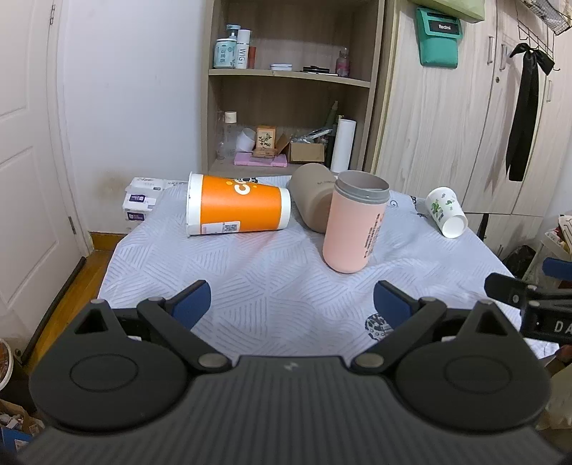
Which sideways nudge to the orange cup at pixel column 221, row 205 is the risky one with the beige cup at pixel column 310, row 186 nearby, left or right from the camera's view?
right
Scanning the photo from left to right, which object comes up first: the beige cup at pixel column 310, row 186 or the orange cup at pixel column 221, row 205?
the orange cup
